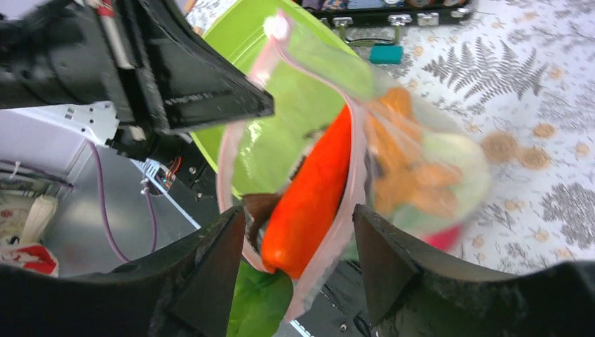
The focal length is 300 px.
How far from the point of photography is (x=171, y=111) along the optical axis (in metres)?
0.214

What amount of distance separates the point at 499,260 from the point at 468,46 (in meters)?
0.308

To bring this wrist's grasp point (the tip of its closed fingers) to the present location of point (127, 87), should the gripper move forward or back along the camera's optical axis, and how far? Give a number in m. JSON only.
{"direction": "forward", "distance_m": 0.042}

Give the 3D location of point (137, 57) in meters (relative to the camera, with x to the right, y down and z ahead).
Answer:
(-0.100, -0.070, 0.184)

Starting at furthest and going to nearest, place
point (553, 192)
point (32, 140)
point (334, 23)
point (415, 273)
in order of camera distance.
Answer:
point (32, 140)
point (334, 23)
point (553, 192)
point (415, 273)

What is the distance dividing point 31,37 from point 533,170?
0.511 m

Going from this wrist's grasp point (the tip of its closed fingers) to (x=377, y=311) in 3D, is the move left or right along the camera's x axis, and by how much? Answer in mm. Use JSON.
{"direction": "right", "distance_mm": 28}

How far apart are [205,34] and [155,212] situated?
1.220ft

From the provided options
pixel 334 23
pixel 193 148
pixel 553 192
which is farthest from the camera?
pixel 193 148

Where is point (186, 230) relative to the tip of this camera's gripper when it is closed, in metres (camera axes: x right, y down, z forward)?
(-0.219, 0.096, 0.438)

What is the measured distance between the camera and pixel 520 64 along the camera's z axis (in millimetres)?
418

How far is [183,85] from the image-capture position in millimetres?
209

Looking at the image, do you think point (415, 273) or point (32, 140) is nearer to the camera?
point (415, 273)

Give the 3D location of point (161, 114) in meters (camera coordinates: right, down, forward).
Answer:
(-0.096, -0.039, 0.208)

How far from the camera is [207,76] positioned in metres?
0.210

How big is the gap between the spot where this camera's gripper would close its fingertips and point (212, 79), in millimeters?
120

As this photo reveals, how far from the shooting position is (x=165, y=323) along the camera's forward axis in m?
0.064

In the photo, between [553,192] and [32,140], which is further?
[32,140]

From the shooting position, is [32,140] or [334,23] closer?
[334,23]

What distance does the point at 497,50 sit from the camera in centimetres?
43.4

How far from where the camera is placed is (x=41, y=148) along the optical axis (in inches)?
28.58

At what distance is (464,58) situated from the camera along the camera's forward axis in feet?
1.477

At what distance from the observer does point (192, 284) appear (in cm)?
7.8

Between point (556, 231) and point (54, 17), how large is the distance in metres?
0.522

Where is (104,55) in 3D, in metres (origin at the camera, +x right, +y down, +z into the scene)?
(-0.115, -0.068, 0.176)

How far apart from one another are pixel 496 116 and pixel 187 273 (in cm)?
46.5

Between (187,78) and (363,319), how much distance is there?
381mm
